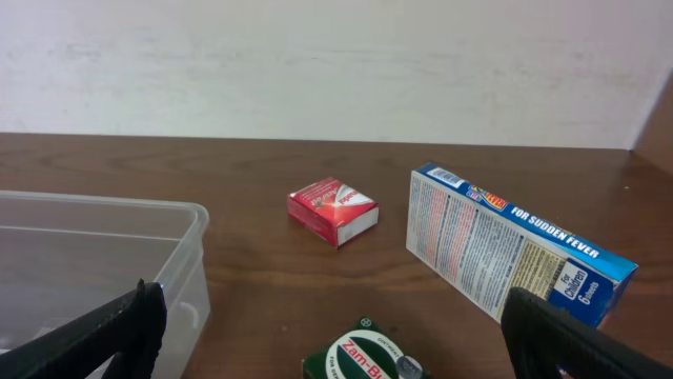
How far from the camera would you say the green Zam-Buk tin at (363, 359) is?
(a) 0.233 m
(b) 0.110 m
a
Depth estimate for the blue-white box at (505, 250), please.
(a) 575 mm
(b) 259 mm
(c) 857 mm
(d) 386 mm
b
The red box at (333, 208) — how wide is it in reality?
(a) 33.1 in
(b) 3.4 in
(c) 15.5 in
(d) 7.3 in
b
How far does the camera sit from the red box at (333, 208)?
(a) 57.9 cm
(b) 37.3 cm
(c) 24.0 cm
b
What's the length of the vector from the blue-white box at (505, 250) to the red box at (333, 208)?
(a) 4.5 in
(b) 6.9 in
b
